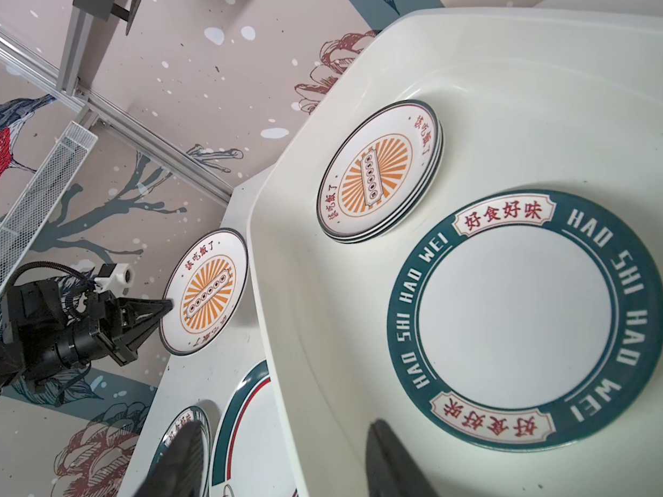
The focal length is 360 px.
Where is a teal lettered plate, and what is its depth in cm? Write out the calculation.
Location: (527, 318)
Opposite edges: (494, 196), (558, 445)
Apparent size = sqrt((558 - 494)^2 + (445 - 196)^2) = 257 px
Actual size: about 17.2 cm
Depth = focal length * actual size / apparent size = 360 * 17.2 / 257 = 24.1 cm
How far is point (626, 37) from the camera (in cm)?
20.8
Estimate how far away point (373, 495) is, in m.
0.09
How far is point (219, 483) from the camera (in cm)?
42.3
